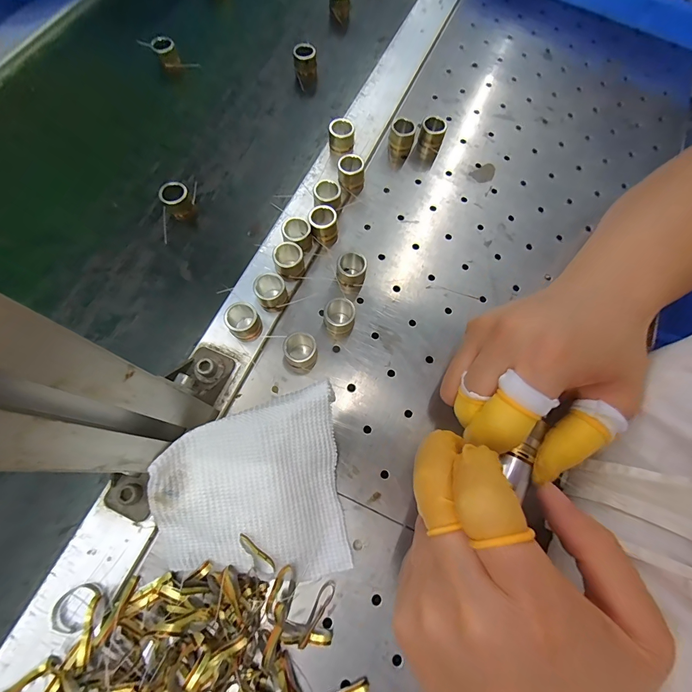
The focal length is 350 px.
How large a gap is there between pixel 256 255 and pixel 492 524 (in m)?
0.227

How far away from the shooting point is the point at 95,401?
0.117 m

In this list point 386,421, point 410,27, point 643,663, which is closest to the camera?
point 643,663

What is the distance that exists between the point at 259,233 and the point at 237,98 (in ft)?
0.540

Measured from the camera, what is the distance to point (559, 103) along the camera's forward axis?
33.4cm

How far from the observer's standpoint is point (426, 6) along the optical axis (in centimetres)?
38.0

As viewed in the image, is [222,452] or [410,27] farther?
[410,27]

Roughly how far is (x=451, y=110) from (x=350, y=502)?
344mm

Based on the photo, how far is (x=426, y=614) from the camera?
0.122 meters

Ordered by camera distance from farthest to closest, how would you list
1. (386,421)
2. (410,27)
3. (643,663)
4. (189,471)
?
1. (410,27)
2. (386,421)
3. (189,471)
4. (643,663)

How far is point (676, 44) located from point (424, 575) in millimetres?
584

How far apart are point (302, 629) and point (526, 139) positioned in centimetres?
40.4

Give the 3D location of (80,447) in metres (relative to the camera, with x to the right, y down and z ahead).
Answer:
(-0.089, 0.034, 0.118)

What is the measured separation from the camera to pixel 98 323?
246mm

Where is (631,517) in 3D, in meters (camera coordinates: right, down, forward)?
(0.130, 0.078, 0.159)

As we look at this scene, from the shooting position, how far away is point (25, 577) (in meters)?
0.194

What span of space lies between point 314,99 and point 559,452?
35.7cm

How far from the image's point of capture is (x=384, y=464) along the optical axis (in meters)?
0.214

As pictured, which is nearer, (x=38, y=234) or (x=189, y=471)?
(x=189, y=471)

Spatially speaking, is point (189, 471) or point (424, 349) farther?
point (424, 349)

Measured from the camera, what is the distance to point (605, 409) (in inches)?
6.38

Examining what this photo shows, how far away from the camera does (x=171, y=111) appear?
1.046 ft

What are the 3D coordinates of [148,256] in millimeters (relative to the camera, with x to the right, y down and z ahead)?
(-150, -68, 267)
